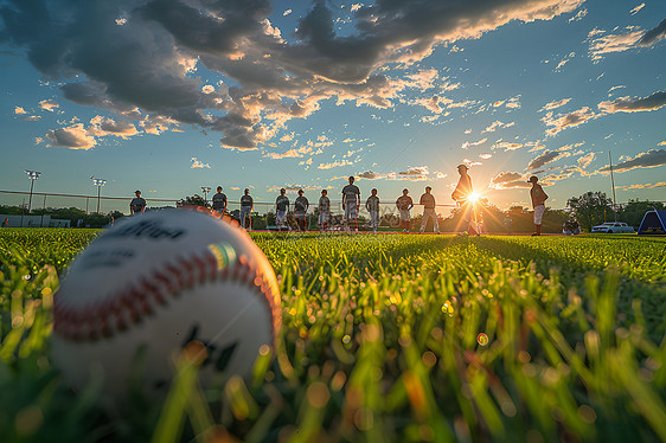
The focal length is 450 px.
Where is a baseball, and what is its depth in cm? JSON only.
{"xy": [164, 302], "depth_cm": 14.4}
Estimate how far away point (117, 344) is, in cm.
14.2
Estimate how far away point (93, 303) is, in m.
0.143
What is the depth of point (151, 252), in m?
0.146
